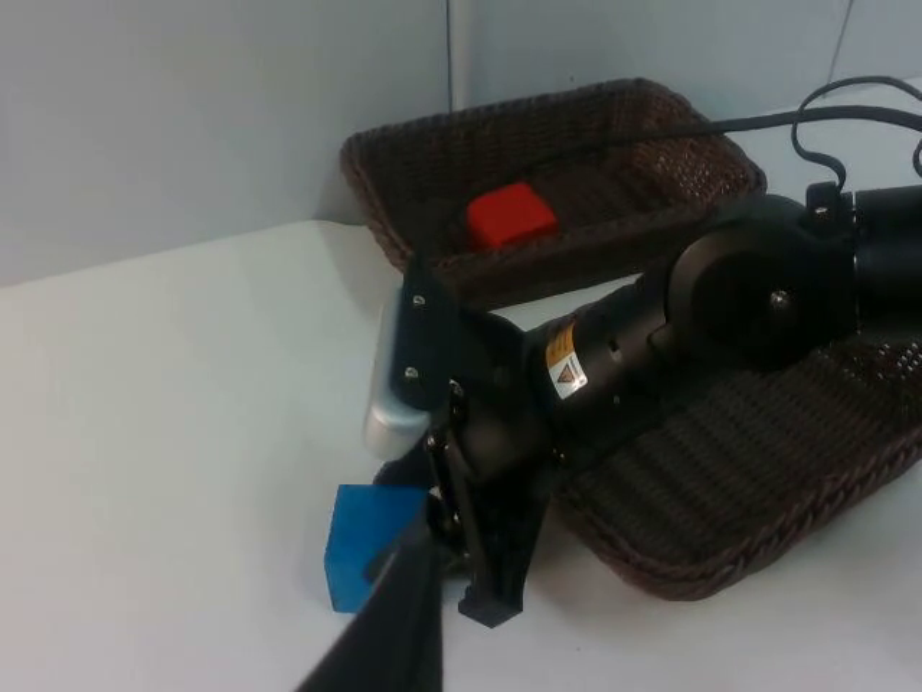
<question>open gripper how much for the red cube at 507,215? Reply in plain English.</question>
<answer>Probably around 0.059 m.</answer>
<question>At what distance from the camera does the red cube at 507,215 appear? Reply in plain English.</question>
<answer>0.632 m or so.</answer>
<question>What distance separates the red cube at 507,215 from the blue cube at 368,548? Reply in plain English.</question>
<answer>That's roughly 0.286 m.</answer>
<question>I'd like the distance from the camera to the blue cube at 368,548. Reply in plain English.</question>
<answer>Somewhere near 0.441 m.</answer>
